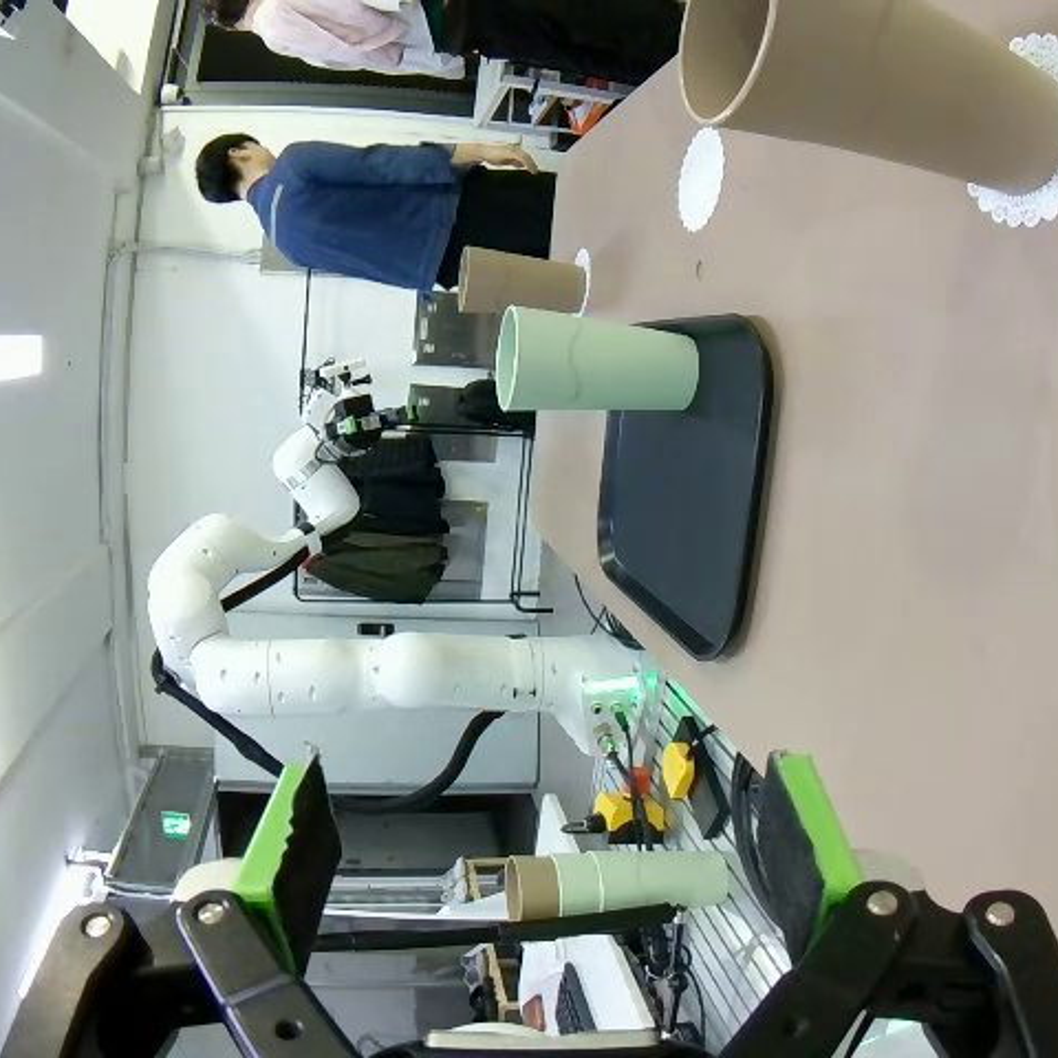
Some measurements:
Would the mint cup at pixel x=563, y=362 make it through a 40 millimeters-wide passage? No.
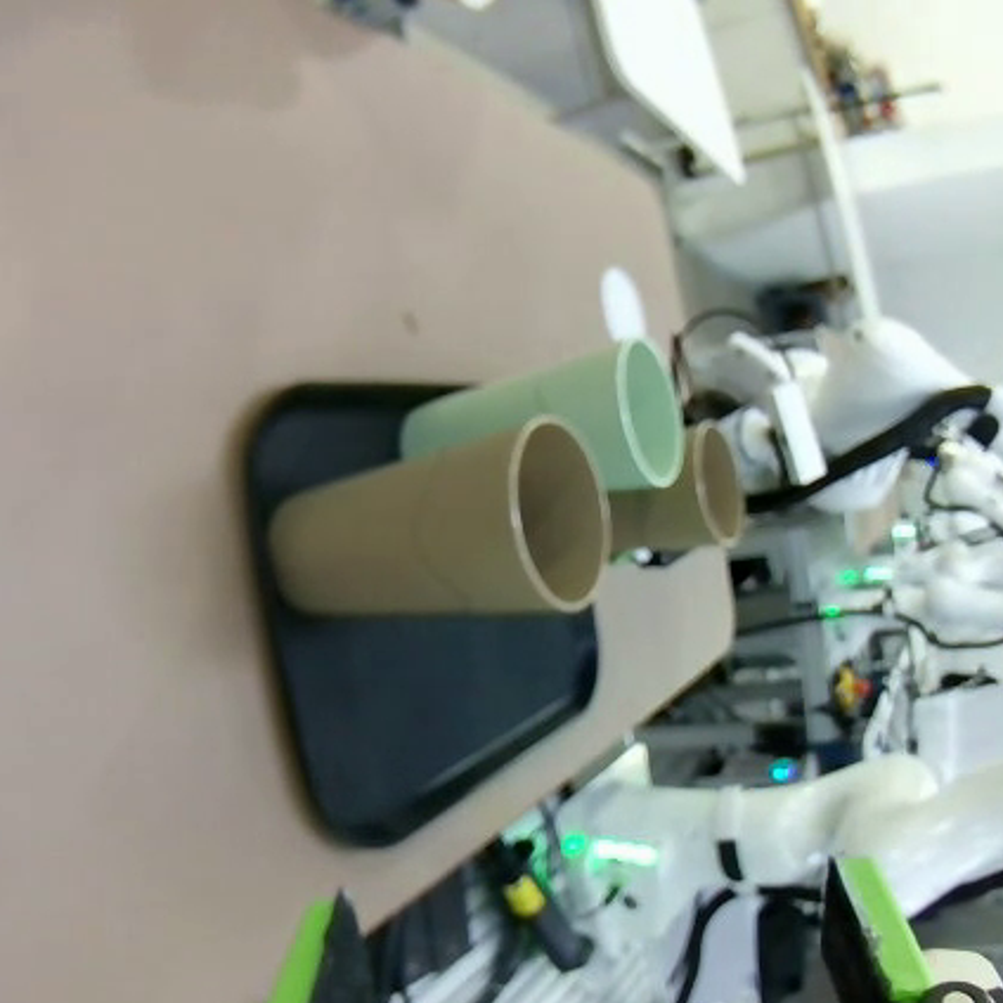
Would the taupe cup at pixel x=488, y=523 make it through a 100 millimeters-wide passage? Yes.
